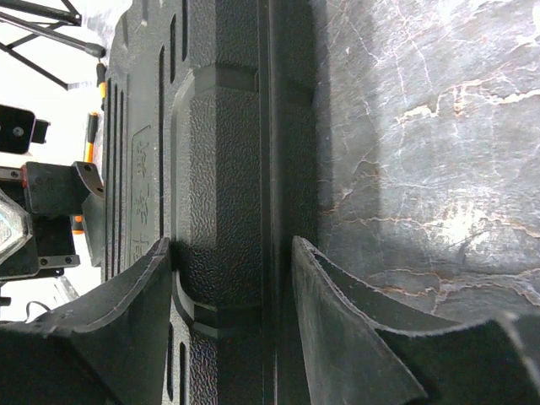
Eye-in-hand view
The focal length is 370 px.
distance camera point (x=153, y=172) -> 17.1 cm
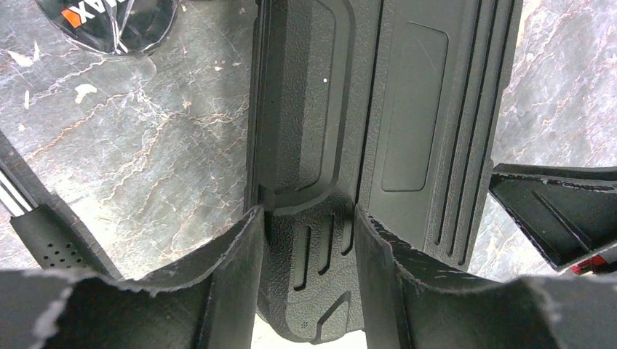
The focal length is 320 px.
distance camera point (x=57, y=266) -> 14.6 cm
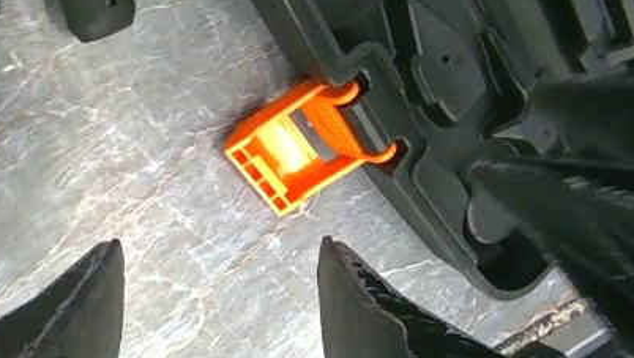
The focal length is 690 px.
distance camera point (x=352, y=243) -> 28.6 cm
